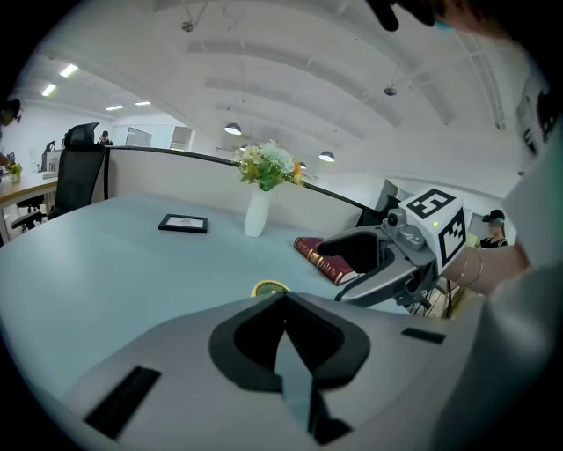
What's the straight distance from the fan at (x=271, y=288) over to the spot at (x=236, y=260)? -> 0.147 meters
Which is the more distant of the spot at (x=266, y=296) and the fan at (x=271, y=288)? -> the fan at (x=271, y=288)
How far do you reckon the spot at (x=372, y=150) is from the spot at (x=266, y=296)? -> 4.896 meters
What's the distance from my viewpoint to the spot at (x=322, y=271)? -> 0.388 meters
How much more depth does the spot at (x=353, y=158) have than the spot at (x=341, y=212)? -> 3.133 meters
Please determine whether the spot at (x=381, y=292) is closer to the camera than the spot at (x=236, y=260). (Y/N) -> Y
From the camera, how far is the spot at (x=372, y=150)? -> 3.288 meters
